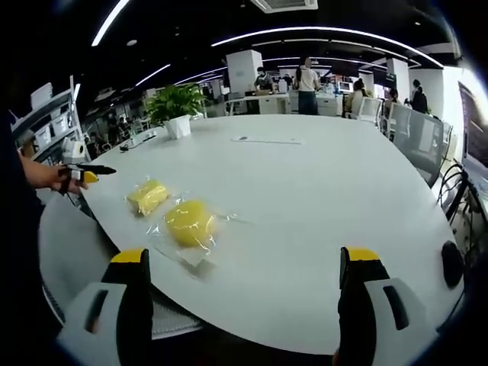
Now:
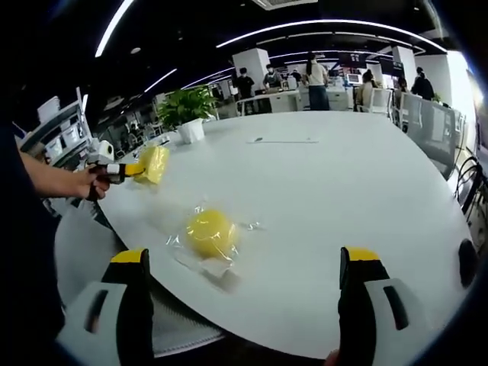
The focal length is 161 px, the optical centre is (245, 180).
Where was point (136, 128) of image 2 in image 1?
[124, 122]
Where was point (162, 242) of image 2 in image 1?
[142, 231]
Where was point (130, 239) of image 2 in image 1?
[112, 229]
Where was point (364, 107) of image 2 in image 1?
[352, 115]
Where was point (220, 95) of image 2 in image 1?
[210, 94]
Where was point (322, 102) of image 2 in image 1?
[311, 107]
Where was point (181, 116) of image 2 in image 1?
[169, 111]
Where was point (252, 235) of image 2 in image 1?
[231, 226]
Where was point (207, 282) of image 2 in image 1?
[184, 271]
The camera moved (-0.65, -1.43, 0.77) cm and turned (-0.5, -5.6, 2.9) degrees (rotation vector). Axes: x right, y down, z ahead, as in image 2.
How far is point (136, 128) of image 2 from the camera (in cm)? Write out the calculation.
Match in image 1: (124, 122)
Lens distortion: too large to triangulate
Depth by eye ≈ 500.3 cm
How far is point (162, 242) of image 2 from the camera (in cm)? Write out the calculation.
Match in image 1: (142, 231)
Lens distortion: too large to triangulate
Depth by eye ≈ 27.9 cm
